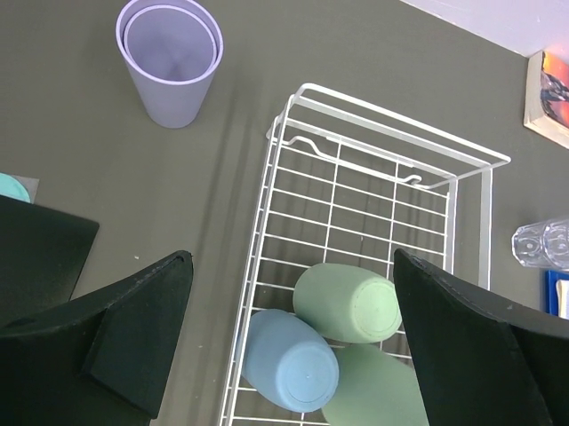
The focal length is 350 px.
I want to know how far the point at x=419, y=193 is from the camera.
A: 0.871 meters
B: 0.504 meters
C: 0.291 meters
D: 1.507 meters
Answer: B
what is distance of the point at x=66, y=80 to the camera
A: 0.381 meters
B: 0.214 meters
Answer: A
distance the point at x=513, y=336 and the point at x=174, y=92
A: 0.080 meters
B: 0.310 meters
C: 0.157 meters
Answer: B
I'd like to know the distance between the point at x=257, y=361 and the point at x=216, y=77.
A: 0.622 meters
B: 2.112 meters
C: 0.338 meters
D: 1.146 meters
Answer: C
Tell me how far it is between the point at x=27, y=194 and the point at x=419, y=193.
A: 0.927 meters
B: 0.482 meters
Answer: B
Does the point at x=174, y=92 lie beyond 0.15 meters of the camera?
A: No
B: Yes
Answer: B
